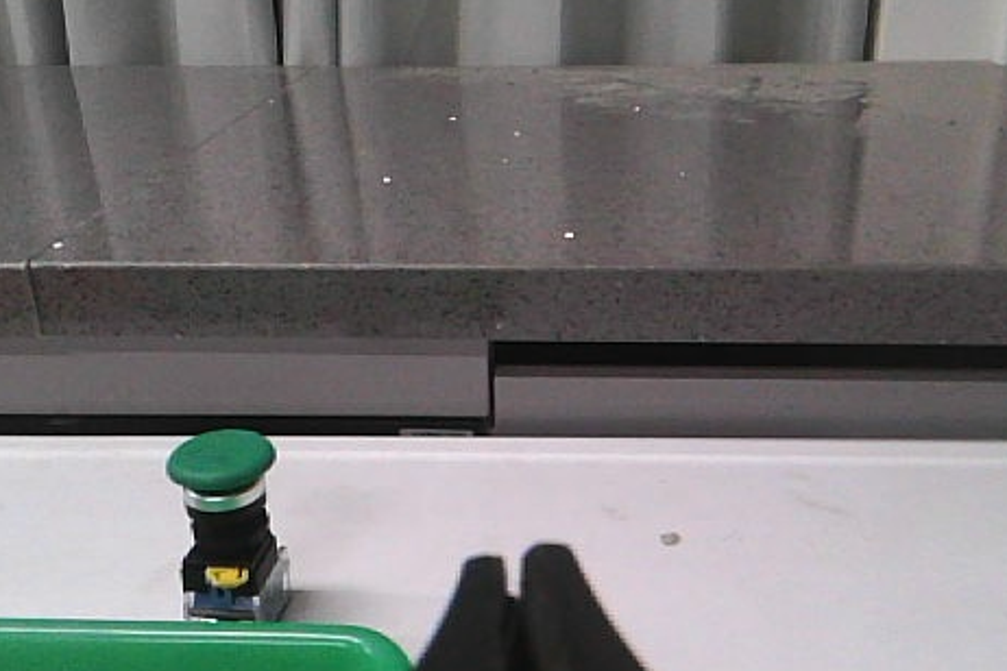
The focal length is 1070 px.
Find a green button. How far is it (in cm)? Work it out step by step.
Pixel: (225, 460)
Endpoints: (168, 461), (273, 461)
Span in pixels = 273 - 168 = 105 px
Physical span ≈ 3.7 cm
Depth = focal length * physical span / span in pixels = 1070 * 3.7 / 105 = 37.7 cm
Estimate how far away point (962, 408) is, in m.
0.547
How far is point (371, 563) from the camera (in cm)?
46.0
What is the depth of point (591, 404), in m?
0.558
